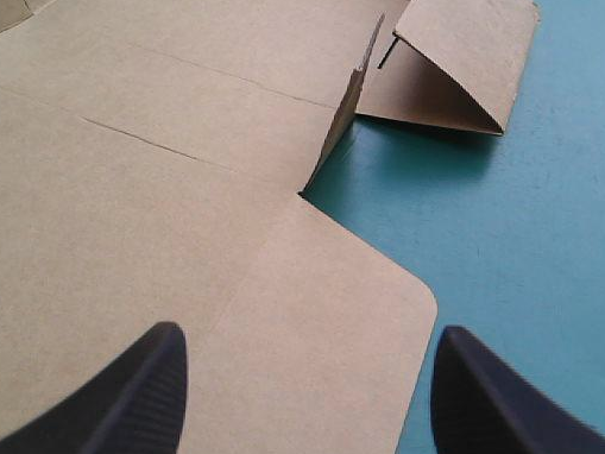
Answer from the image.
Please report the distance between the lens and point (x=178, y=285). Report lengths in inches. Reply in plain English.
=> The z-distance from the camera to point (x=178, y=285) is 12.4 in.
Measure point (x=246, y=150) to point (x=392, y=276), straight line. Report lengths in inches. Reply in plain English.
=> Point (x=246, y=150) and point (x=392, y=276) are 5.2 in apart.
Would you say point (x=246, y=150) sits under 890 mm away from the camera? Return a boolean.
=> True
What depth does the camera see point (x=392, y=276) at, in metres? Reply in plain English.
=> The z-distance from the camera to point (x=392, y=276) is 0.328 m.
